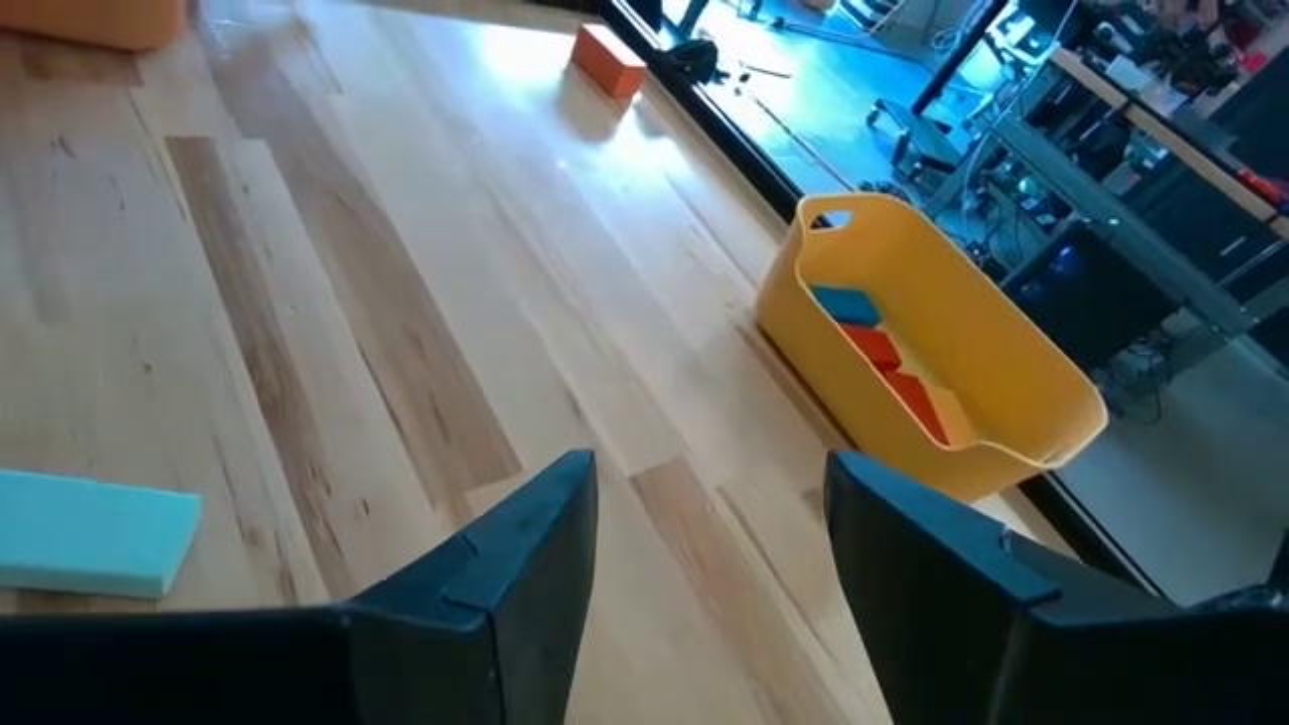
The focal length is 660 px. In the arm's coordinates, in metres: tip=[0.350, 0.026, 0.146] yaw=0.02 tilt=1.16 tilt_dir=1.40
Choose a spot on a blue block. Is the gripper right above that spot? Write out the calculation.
Blue block: pixel (95, 536)
Spot straight below the gripper: below the picture
Gap right in the picture ≈ -0.128 m
Gap up in the picture ≈ 0.032 m
Picture right, in the arm's axes = (cos(yaw), sin(yaw)) = (cos(0.02), sin(0.02)) = (1.000, 0.020)
Picture up, in the arm's axes = (-sin(yaw), cos(yaw)) = (-0.020, 1.000)
Move = gap right × picture right + gap up × picture up = -0.128 × (1.000, 0.020) + 0.032 × (-0.020, 1.000) = (-0.129, 0.029) m
Goal = tip + move = (0.350, 0.026) + (-0.129, 0.029) = (0.221, 0.055) m
Length of the move = √((-0.129)² + 0.029²) = 0.132 m
Lined up (within 0.02 m)? 0.132 ≥ 0.02, so no
